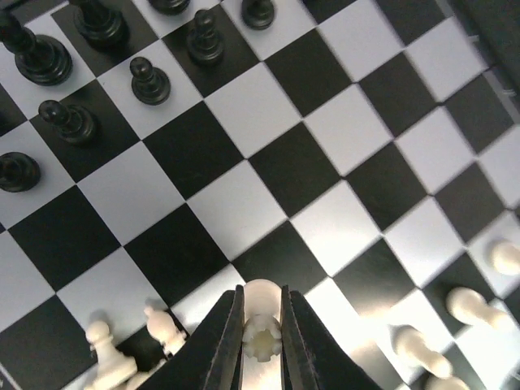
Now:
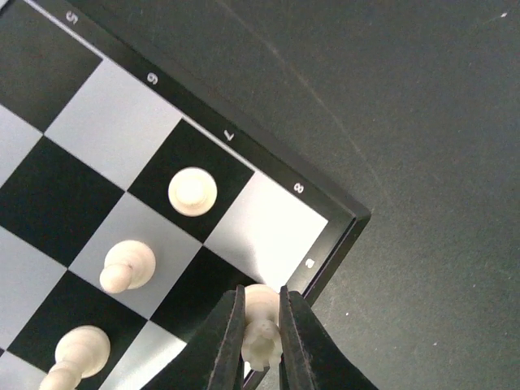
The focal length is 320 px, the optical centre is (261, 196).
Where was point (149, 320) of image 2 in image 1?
[499, 299]
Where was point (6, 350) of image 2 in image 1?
[418, 288]
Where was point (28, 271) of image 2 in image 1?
[444, 241]
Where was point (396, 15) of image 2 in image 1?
out of view
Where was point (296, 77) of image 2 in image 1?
out of view
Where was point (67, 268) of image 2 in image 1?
[465, 247]
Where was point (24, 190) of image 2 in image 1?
[456, 189]
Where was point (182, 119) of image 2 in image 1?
out of view
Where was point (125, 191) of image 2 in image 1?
[509, 209]
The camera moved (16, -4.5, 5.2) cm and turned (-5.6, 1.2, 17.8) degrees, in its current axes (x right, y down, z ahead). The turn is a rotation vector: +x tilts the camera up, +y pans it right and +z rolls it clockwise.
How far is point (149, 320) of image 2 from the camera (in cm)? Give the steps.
Match in image 1: (499, 299)
Lens distortion: small
Without the rotation = (499, 299) rotated by (5.6, -1.2, -17.8) degrees = (500, 191)
Parallax in x = 500 - 149 = 351 px
Pixels from centre = 500 - 261 = 239 px
Depth = (focal length × move right - pixels from centre × move ahead) / parallax = (320 × 16 - 239 × 5.2) / 351 = (5120 - 1242.8) / 351 = 3877.2 / 351 = 11.0 cm
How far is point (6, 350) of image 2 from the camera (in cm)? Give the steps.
Match in image 1: (418, 288)
Lens distortion: small
Without the rotation = (418, 288) rotated by (5.6, -1.2, -17.8) degrees = (423, 205)
Parallax in x = 423 - 6 = 417 px
Pixels from centre = 423 - 261 = 162 px
Depth = (focal length × move right - pixels from centre × move ahead) / parallax = (320 × 16 - 162 × 5.2) / 417 = (5120 - 842.4) / 417 = 4277.6 / 417 = 10.3 cm
